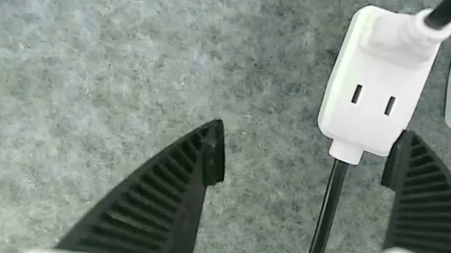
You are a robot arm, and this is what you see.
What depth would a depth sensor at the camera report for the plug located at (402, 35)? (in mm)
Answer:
118 mm
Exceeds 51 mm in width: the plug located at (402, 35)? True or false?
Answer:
false
